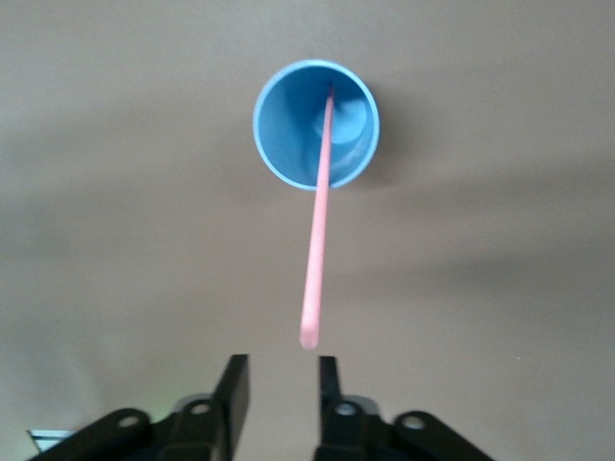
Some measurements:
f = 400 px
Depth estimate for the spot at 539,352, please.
0.379 m

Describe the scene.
A blue cup sits on a plain greyish surface with a long, thin pink stick resting in it and poking out over the rim. Two black gripper fingers reach in from the bottom edge of the photo.

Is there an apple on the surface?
No, there's no apple.

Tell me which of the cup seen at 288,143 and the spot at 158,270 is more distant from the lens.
the spot at 158,270

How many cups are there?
Just one.

